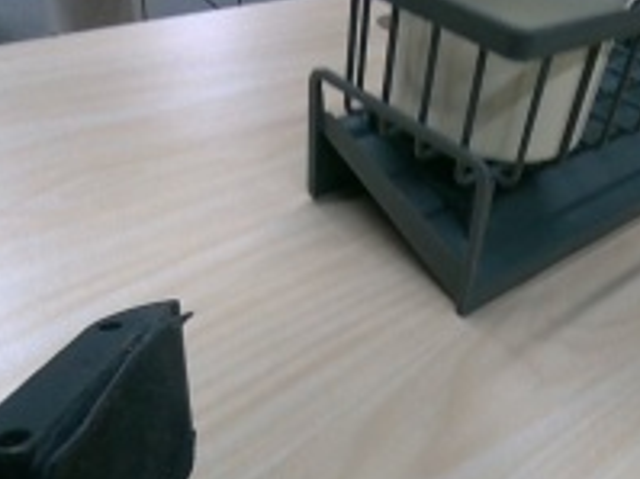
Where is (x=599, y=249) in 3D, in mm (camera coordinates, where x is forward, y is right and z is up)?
(288, 120, -4)

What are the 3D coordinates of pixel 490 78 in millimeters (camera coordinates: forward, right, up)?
(224, 55, 52)

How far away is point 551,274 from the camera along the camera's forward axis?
0.272 metres

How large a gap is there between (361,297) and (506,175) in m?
0.068

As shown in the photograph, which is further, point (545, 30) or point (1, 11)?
point (1, 11)

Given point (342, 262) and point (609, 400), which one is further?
point (342, 262)

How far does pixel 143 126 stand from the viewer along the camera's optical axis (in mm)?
356

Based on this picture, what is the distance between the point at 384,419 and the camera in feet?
0.689

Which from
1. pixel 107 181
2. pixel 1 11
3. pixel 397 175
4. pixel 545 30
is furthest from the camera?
pixel 1 11

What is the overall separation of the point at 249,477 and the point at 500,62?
0.147 m

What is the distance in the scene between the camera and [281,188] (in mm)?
317

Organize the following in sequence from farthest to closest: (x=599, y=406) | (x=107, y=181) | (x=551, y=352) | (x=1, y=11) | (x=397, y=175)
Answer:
(x=1, y=11) → (x=107, y=181) → (x=397, y=175) → (x=551, y=352) → (x=599, y=406)

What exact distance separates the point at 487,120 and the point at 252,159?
0.135 metres

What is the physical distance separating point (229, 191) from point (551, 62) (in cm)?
15.0

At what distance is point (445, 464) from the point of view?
0.646 ft

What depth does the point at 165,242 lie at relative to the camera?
280 millimetres

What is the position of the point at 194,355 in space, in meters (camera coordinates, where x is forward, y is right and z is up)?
(0.230, -0.040, -0.038)

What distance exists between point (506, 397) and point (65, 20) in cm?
210.9

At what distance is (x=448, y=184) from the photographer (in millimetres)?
269

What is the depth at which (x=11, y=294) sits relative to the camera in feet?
0.823

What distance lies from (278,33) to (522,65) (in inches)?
11.04

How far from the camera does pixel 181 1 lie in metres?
2.312
